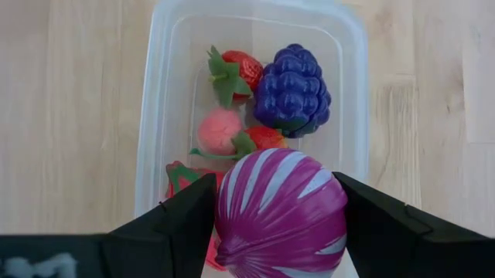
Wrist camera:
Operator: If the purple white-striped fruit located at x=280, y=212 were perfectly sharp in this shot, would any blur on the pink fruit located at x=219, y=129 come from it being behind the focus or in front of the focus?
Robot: Behind the focus.
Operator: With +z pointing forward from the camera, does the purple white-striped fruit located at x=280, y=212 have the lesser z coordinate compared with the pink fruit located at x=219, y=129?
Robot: Yes.
